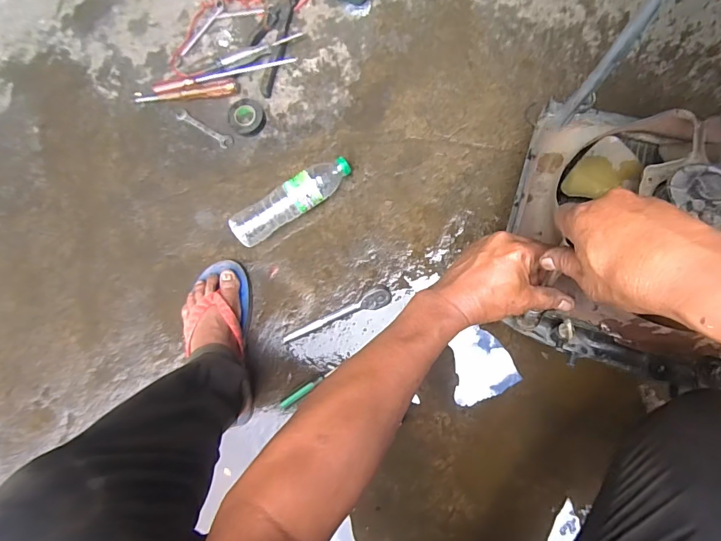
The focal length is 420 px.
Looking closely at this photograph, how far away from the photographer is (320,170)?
721mm

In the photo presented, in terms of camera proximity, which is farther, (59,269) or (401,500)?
(59,269)

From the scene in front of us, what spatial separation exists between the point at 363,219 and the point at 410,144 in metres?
0.154

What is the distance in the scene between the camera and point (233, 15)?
81.2 centimetres

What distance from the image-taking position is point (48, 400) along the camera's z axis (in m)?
0.750

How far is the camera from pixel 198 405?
49.5 cm

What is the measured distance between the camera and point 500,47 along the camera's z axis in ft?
2.367

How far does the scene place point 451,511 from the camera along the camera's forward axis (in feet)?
2.065

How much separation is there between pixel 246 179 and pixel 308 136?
0.135 metres

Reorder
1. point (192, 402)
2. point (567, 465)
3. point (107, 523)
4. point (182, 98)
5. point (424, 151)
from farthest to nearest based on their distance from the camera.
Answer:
point (182, 98) > point (424, 151) > point (567, 465) > point (192, 402) > point (107, 523)

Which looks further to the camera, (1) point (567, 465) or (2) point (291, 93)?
(2) point (291, 93)

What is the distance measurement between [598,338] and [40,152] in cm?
100.2

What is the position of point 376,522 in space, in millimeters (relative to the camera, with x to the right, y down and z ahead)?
(26, 396, 660)

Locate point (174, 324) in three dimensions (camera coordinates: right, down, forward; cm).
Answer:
(-31.7, 9.2, 74.2)

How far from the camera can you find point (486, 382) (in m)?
1.340

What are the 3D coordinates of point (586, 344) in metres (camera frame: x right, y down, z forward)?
(0.278, 0.090, 0.497)

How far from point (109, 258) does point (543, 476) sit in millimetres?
800

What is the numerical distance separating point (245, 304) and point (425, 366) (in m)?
0.440

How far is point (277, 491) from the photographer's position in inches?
10.78

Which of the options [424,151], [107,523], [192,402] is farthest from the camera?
[424,151]

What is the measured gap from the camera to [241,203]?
2.471ft

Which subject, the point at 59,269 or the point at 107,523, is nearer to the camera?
the point at 107,523

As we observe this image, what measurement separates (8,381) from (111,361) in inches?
7.33
